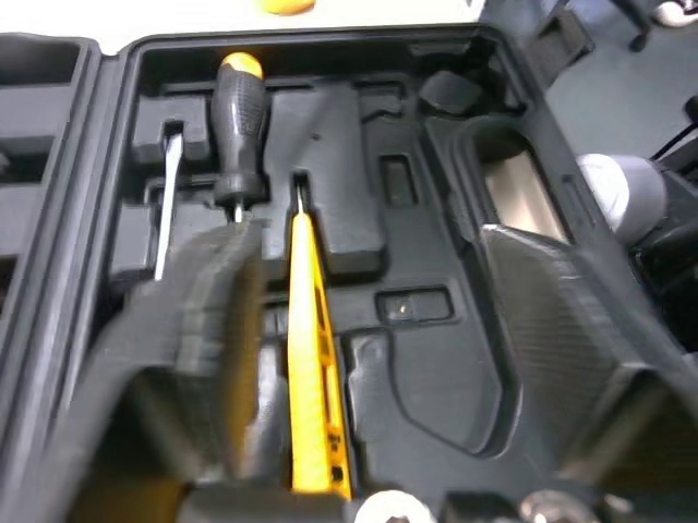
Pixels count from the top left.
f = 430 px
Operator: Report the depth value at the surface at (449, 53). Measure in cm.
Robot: 23.2
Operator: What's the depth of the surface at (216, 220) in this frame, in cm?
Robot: 18.0
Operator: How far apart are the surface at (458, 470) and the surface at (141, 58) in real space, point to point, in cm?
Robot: 22.2
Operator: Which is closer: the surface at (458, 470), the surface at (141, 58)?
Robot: surface at (458, 470)
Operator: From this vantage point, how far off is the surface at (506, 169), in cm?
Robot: 20.6
